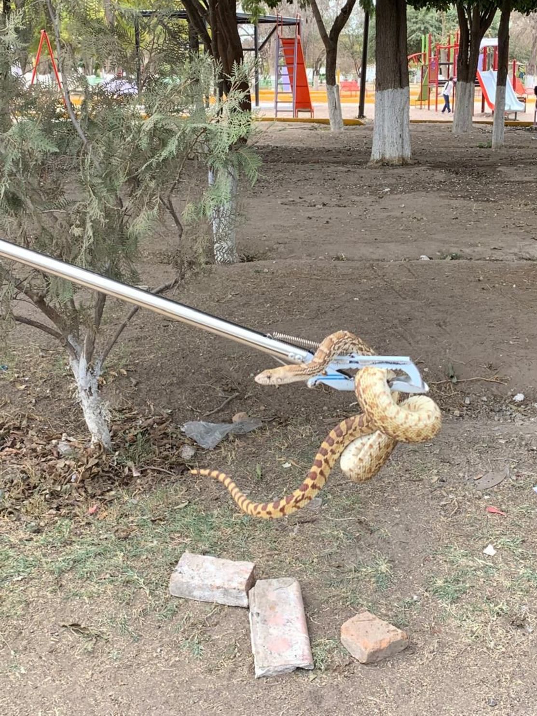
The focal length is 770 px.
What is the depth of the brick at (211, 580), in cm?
256.6
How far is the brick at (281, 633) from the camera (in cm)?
238.7
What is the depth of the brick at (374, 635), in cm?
235.9
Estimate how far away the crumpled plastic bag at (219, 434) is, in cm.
363.1
